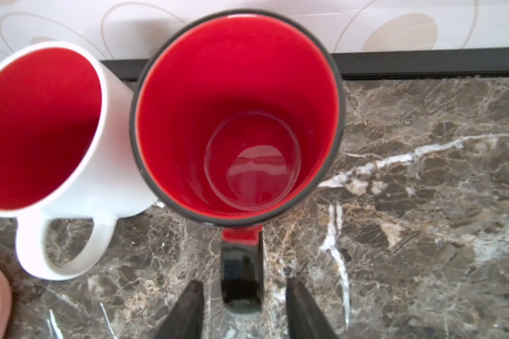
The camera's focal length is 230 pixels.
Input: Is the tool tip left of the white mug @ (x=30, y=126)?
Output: No
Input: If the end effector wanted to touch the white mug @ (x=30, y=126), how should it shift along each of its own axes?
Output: 0.128 m to the left, 0.044 m up, 0.071 m forward
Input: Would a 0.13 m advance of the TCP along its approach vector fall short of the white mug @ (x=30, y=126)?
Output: No
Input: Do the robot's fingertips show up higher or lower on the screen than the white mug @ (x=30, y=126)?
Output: Lower
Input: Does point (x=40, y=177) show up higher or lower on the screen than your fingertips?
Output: Higher
